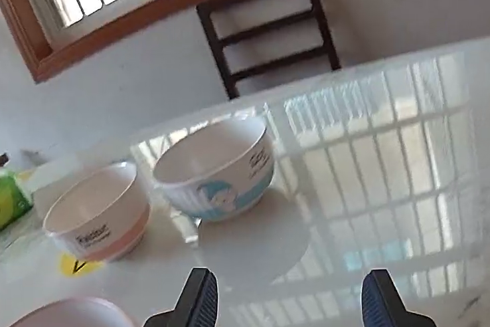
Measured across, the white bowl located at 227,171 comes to 0.096 m.
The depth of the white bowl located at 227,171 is 0.314 m.
